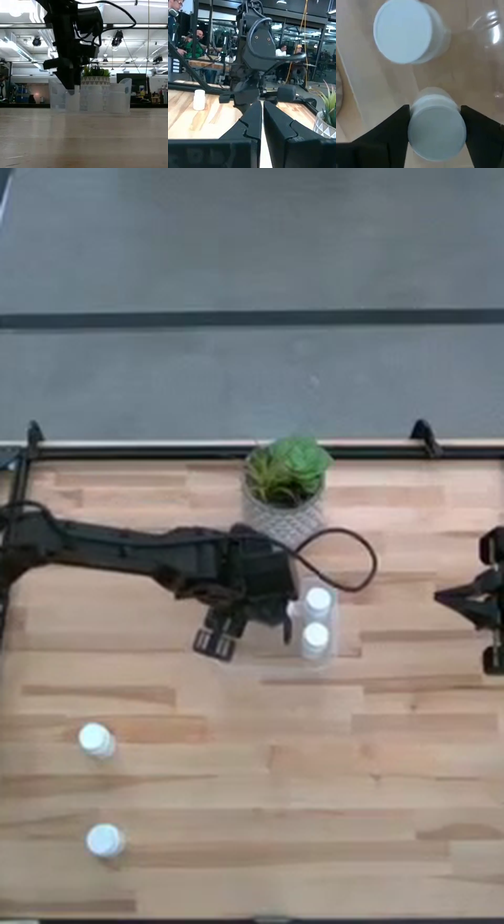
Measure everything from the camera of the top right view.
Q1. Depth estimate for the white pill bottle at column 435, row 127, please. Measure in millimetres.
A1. 87 mm.

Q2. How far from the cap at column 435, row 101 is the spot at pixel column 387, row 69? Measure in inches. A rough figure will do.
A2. 4 in.

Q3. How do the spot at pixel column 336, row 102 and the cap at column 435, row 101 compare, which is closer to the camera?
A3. The cap at column 435, row 101.

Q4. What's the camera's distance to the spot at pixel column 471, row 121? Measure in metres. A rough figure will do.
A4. 0.09 m.

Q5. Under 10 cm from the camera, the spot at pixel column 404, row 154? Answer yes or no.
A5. Yes.

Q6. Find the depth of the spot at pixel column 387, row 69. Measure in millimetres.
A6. 173 mm.

